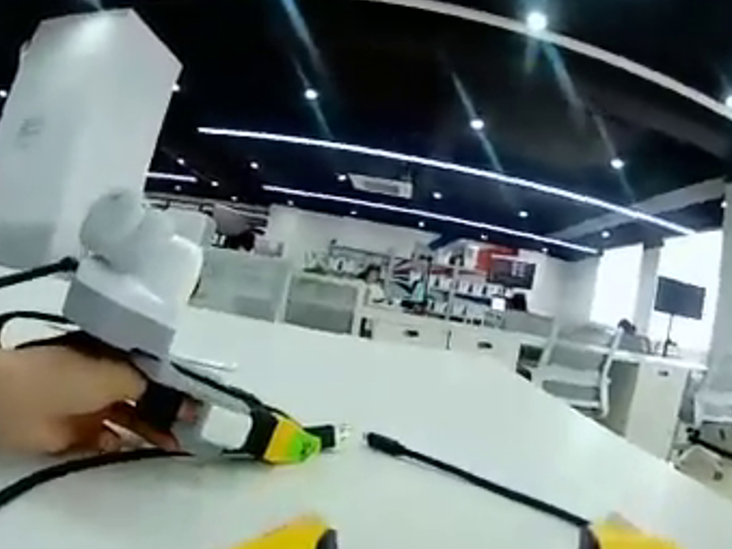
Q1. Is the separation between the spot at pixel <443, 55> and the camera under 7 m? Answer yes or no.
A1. Yes.

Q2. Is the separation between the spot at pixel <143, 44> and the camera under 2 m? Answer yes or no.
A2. No.

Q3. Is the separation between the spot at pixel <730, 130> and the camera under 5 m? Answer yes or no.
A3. Yes.

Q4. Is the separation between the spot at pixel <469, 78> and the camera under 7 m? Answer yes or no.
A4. Yes.

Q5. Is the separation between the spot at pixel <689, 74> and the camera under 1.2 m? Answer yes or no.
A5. No.

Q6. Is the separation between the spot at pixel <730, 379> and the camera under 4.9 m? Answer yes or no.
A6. Yes.

